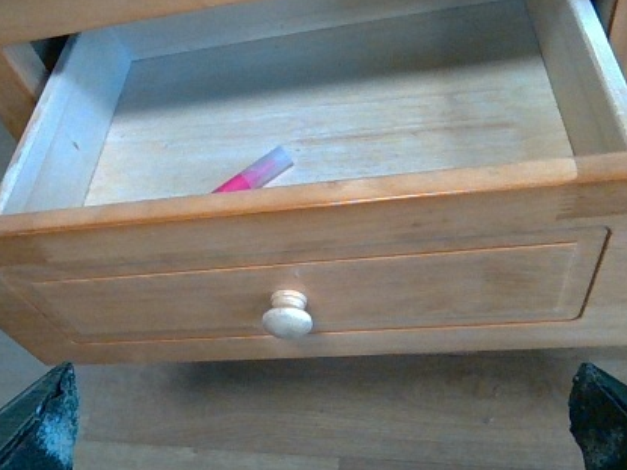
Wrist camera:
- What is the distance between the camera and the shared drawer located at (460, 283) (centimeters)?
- 29.1 cm
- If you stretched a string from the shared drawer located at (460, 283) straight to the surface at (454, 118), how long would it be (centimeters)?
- 16.1 cm
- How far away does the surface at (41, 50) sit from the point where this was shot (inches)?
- 16.3 in
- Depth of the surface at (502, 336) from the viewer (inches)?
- 13.1 in
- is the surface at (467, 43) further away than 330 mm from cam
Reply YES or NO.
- YES
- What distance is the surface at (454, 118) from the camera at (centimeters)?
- 41.4 cm
